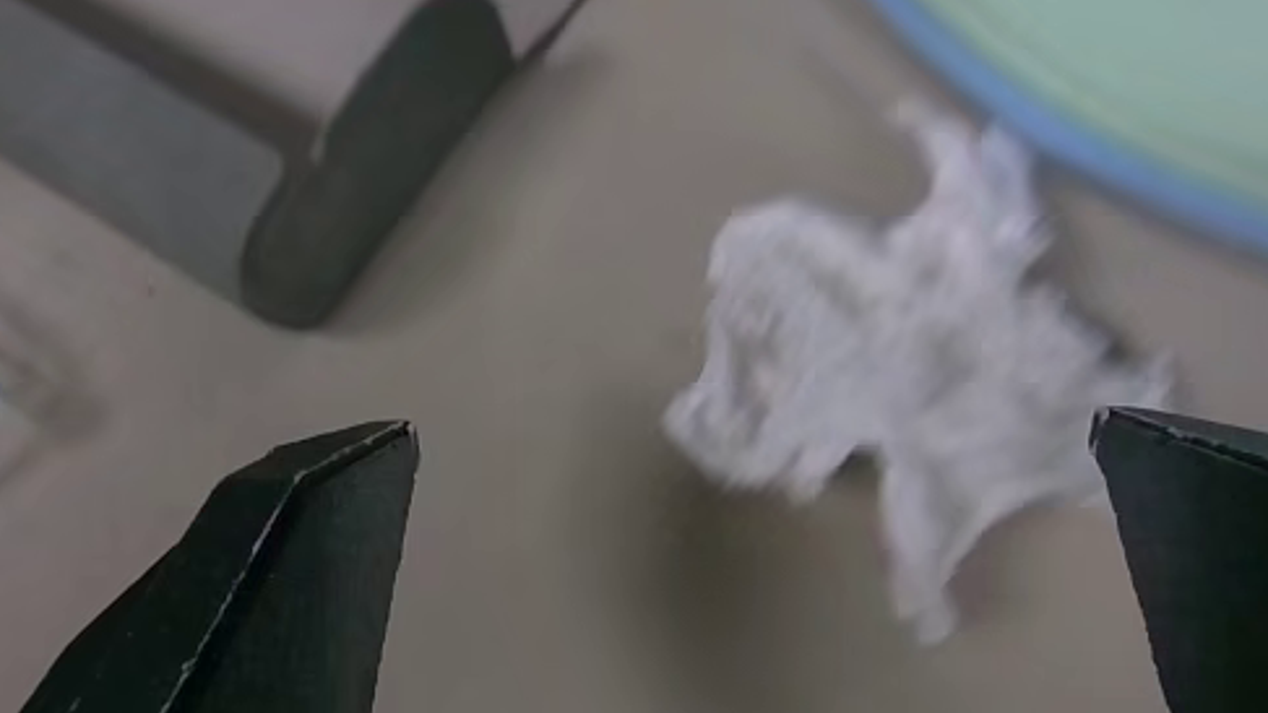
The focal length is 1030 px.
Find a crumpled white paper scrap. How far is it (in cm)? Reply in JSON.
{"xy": [899, 355], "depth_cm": 12.6}
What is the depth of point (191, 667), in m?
0.06
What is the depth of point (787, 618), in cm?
12.2
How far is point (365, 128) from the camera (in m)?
0.13
